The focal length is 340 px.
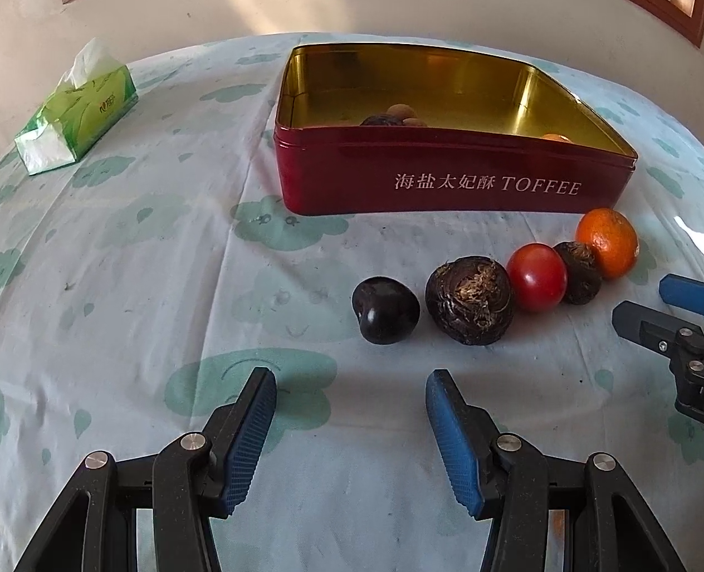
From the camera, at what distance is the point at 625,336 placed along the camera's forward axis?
0.13 meters

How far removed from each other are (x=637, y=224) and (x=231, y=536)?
0.31m

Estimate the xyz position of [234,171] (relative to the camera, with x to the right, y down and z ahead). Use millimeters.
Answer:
(-77, -75, 207)

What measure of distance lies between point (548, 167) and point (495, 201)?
3.9cm

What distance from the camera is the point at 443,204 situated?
0.18m

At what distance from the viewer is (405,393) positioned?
4.91 inches

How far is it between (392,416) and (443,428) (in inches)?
0.99

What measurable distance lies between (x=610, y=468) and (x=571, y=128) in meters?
0.28

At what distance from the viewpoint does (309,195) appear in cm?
17.1

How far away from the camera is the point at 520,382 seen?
0.13m

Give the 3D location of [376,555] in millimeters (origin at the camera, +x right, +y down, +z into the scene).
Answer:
(8, 90, 89)

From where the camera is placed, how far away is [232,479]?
69mm

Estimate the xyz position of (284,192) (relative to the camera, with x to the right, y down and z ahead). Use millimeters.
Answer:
(-36, -50, 177)

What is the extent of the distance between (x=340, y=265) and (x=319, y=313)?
0.03m

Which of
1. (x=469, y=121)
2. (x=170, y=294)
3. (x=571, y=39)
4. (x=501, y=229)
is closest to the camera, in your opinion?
(x=170, y=294)

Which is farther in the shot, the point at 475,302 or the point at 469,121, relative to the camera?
the point at 469,121

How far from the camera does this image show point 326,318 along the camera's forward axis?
0.14 m

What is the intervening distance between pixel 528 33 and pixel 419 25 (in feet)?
0.76

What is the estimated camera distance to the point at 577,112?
213 mm

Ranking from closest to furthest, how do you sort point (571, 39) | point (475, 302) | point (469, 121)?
point (475, 302) → point (469, 121) → point (571, 39)

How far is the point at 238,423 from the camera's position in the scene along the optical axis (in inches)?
3.30

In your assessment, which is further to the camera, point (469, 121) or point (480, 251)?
point (469, 121)

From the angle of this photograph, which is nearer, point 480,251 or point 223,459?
point 223,459
